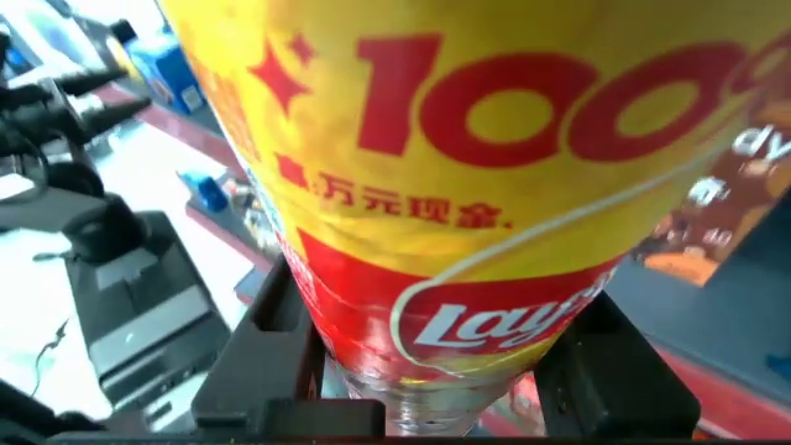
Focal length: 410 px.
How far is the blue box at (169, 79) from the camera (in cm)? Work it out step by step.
Actual size ≈ 12.3 cm
Endpoints: (148, 36), (186, 112)
Size in the image = √((186 - 148)² + (112 - 36)²) = 85 px
Depth = focal length × actual size / size in the image = 410 × 12.3 / 85 = 59.3 cm
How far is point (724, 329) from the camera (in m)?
0.279
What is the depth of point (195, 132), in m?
0.612
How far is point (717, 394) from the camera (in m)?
0.266
